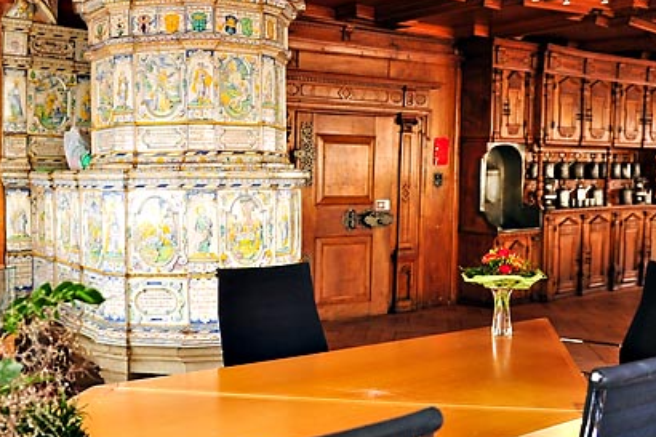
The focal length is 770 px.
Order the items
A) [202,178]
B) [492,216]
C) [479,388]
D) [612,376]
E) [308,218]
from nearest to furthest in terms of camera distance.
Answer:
[612,376]
[479,388]
[202,178]
[308,218]
[492,216]

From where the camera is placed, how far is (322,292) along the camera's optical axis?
7.64 metres

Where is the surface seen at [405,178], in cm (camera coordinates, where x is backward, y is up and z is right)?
(-824, 43, 82)

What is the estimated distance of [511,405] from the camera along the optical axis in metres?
2.31

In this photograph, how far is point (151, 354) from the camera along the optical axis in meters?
5.41

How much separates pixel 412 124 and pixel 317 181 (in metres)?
1.36

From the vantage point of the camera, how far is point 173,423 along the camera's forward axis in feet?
6.91

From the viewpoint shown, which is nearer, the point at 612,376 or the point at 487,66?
the point at 612,376

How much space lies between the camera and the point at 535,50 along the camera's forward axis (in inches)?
352

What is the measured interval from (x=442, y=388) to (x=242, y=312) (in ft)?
2.91

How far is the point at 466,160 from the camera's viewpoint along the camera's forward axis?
874 cm

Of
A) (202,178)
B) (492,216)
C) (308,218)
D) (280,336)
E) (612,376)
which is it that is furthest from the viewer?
(492,216)

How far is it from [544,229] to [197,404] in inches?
284

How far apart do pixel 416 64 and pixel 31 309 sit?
286 inches

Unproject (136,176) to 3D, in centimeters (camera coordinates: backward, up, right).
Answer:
(-529, 29, -132)

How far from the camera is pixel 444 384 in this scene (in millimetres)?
2527

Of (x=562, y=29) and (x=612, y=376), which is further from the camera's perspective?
(x=562, y=29)

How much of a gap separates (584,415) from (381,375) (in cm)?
109

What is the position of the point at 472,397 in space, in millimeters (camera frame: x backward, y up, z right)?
(-2386, -550, 444)

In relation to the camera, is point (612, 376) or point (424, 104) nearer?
point (612, 376)

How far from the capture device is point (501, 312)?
314 centimetres

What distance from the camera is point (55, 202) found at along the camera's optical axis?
5921mm

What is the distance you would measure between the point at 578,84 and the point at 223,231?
5923 millimetres
